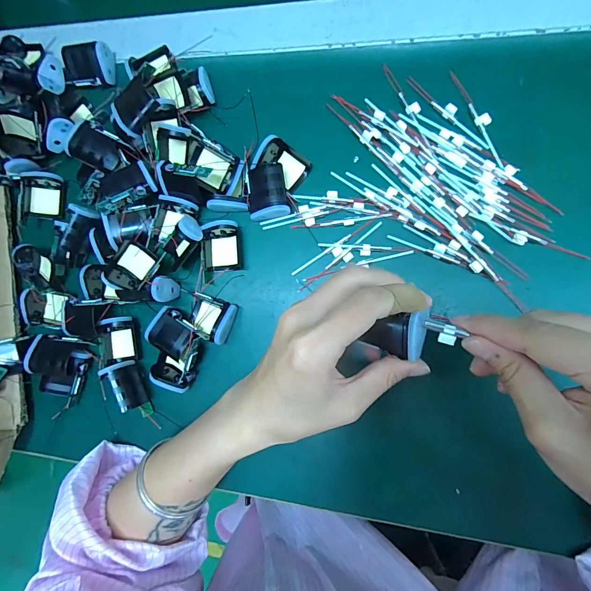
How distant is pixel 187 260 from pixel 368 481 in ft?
0.800

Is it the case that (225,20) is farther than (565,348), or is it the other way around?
(225,20)

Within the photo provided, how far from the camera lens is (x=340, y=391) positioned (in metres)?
0.191

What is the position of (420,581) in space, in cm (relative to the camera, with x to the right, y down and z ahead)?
(9.1, 20.8, 24.9)

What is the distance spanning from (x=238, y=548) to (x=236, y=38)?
0.528 meters

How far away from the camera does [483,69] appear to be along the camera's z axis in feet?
0.930

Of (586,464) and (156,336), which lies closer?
(586,464)

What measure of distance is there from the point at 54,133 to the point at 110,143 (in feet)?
0.182

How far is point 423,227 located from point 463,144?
0.254 ft

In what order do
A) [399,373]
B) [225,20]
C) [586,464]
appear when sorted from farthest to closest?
[225,20]
[399,373]
[586,464]

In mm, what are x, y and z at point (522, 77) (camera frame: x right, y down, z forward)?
(183, -176, 277)

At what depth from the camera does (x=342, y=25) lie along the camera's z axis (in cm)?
30.5

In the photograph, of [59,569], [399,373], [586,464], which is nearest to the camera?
[586,464]

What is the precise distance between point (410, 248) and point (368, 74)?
159 millimetres

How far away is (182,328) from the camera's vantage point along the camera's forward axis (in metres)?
0.296

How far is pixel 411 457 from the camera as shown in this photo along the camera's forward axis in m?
0.274

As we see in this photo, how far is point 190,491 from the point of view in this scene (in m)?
0.241

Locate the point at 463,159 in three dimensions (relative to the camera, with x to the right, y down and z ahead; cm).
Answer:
(13.4, -10.9, 27.4)

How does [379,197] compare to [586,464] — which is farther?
[379,197]

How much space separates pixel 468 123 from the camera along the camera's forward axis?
279 mm

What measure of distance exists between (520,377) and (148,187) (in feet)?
1.006

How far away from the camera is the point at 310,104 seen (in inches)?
11.99

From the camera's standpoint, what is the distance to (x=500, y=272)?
26.9cm
